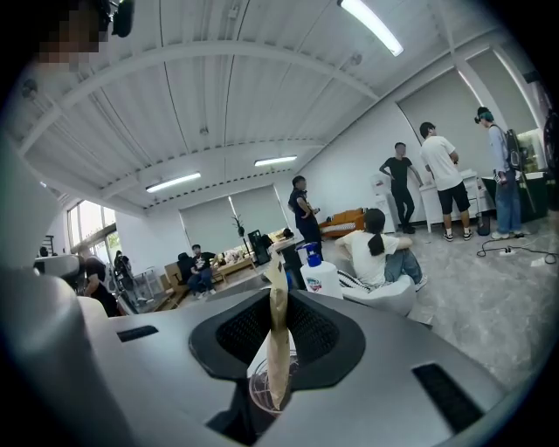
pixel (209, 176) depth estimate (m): 3.30
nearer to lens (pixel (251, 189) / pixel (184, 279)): pixel (184, 279)
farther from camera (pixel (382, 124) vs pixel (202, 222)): pixel (202, 222)
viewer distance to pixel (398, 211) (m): 2.02
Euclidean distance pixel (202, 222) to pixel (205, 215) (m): 0.26
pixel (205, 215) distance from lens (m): 3.99
